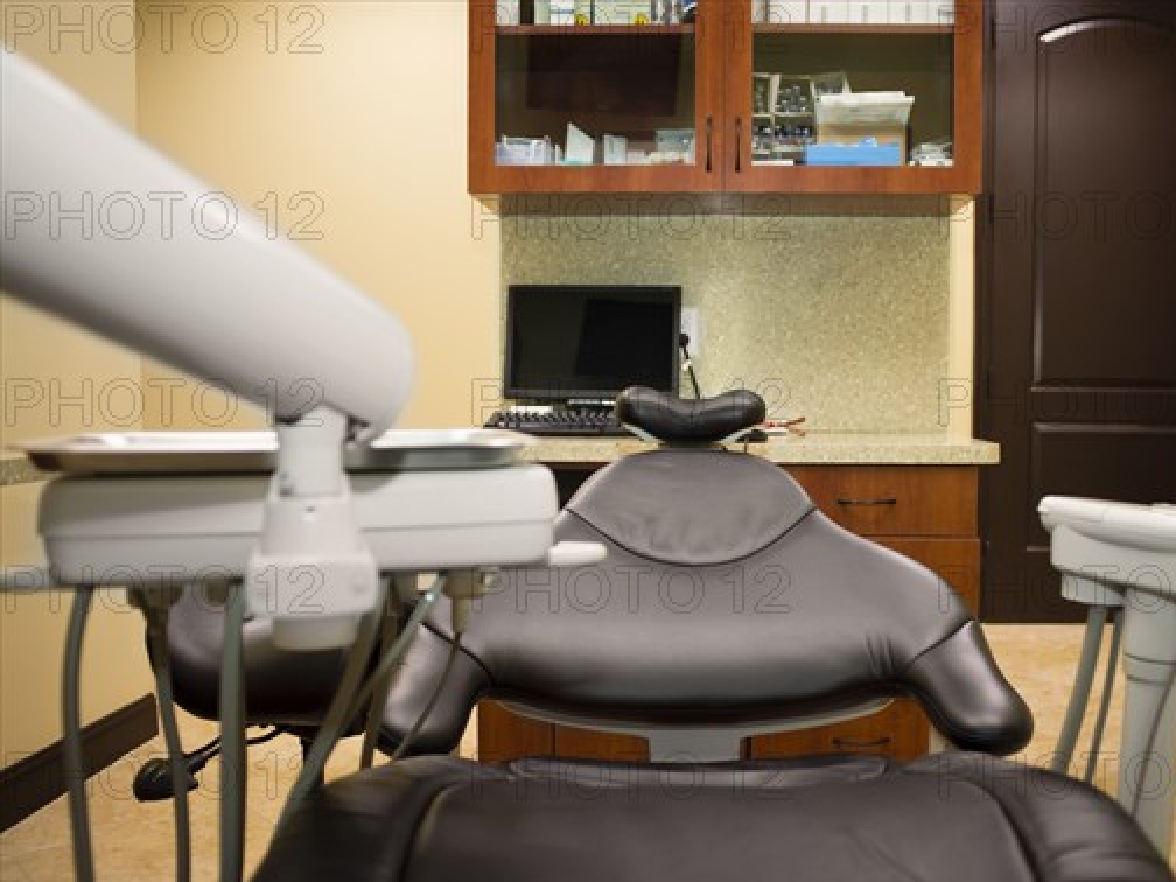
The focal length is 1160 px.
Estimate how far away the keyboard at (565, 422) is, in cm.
263.7
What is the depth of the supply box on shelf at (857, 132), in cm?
271.9
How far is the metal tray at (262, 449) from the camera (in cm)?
74.1
